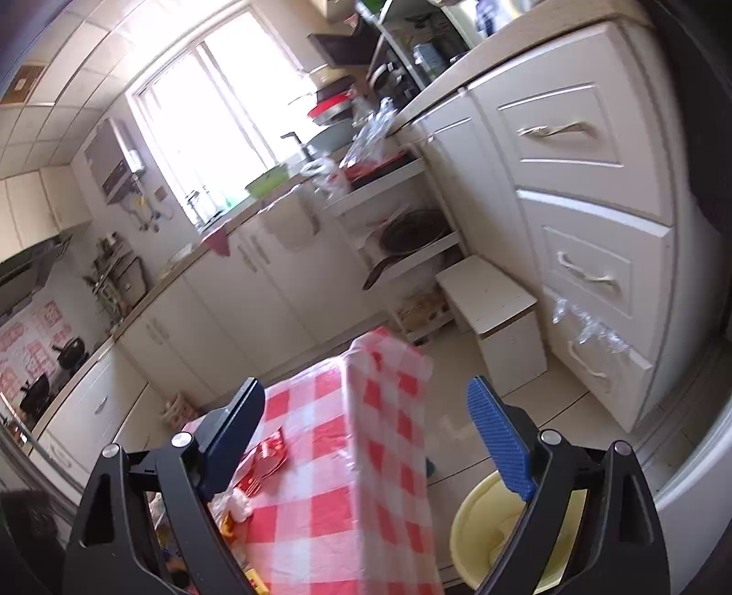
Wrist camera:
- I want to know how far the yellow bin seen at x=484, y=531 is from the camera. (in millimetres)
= 325
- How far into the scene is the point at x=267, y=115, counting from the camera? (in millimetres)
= 1381
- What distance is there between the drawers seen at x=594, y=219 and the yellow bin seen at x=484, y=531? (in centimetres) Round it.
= 51
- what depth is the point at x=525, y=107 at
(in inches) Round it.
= 11
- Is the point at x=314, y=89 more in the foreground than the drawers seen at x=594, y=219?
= no
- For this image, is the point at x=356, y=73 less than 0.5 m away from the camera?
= no
